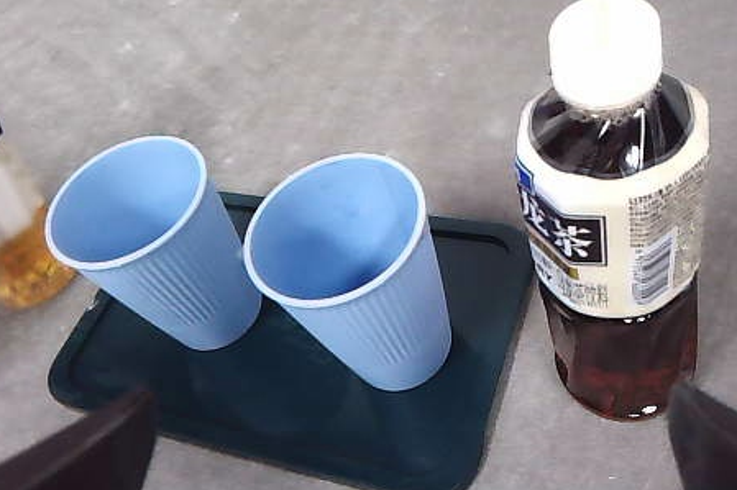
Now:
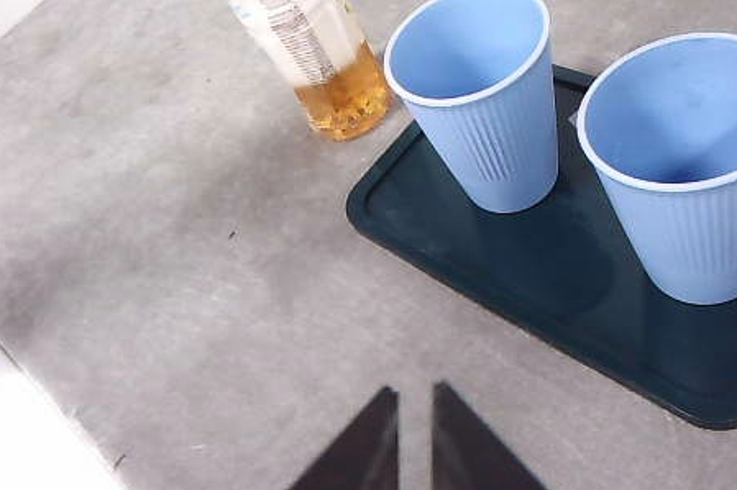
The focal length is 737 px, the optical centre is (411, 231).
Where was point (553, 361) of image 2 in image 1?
[290, 484]
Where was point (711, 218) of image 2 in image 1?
[380, 317]
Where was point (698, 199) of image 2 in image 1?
[360, 304]
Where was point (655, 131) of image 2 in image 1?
[327, 245]
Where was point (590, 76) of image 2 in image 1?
hidden
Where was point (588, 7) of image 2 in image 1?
[261, 135]
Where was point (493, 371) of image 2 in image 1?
out of view
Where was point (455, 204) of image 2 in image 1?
[167, 351]
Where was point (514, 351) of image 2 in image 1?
[251, 487]
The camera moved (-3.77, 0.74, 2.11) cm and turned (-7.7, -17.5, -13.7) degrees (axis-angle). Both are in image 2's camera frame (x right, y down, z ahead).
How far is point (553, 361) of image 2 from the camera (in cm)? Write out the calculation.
Match in image 1: (290, 484)
Lens distortion: small
With the camera's turn undone = (290, 484) rotated by (7.7, 17.5, 13.7) degrees = (473, 368)
Parallax in x = 473 - 553 = -80 px
Pixels from centre = 473 - 411 = 62 px
Depth = (focal length * move right - pixels from centre * move ahead) / parallax = (737 * (-3.77) - 62 * 2.11) / (-80) = (-2778.49 - 130.82) / (-80) = -2909.31 / (-80) = 36.4 cm
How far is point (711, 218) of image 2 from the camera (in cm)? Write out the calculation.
Match in image 1: (380, 317)
Lens distortion: small
With the camera's turn undone = (380, 317) rotated by (7.7, 17.5, 13.7) degrees = (599, 236)
Parallax in x = 599 - 711 = -112 px
Pixels from centre = 599 - 411 = 188 px
Depth = (focal length * move right - pixels from centre * move ahead) / parallax = (737 * (-3.77) - 188 * 2.11) / (-112) = (-2778.49 - 396.68) / (-112) = -3175.17 / (-112) = 28.3 cm
